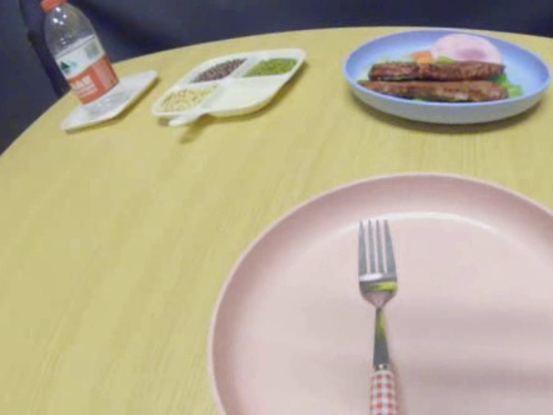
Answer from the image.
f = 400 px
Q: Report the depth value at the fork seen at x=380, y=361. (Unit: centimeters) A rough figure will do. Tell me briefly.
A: Depth: 16 cm.
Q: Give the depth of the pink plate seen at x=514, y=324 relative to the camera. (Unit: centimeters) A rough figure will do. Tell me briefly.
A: 16 cm.
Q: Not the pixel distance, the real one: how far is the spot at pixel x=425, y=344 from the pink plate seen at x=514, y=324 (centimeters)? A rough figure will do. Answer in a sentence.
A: That's roughly 5 cm.
